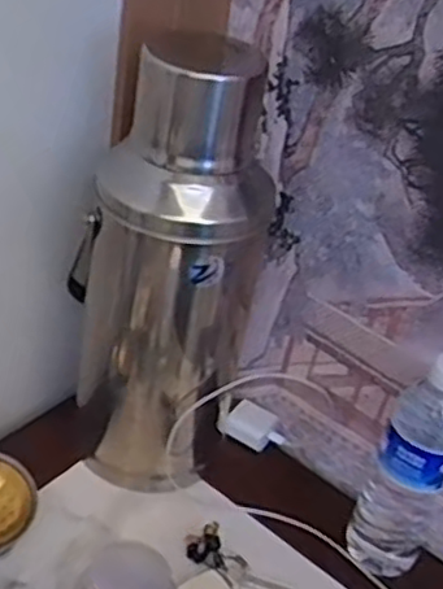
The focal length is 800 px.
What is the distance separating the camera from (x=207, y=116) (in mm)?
598

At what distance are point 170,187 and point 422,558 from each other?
0.427 meters

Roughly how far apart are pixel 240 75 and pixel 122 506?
0.413 meters

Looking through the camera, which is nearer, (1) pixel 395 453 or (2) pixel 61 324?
(1) pixel 395 453

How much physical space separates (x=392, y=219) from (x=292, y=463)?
0.284 meters

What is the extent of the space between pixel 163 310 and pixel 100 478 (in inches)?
7.30

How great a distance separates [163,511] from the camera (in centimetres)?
75.2

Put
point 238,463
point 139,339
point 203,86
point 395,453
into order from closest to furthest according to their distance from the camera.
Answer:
point 203,86 → point 395,453 → point 139,339 → point 238,463

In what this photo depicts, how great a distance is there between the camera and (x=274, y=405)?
842 mm

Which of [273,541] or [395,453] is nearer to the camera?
[395,453]

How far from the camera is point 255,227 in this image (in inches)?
25.98

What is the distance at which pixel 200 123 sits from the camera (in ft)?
1.967

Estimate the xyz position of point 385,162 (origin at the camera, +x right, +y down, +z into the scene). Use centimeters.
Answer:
(13.4, -10.9, 66.0)

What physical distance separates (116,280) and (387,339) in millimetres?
246

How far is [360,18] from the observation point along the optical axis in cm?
62.1

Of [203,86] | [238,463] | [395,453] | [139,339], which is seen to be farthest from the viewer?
[238,463]

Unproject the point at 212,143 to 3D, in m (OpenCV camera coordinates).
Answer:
(-0.007, -0.117, 0.613)

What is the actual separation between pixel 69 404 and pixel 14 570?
18.0cm

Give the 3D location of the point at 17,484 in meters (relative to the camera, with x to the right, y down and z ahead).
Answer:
(-0.175, 0.163, 0.685)

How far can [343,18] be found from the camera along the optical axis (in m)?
0.630

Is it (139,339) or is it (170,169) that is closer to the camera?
(170,169)

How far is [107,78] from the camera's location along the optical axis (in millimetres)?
714

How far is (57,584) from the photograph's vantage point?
0.672 metres
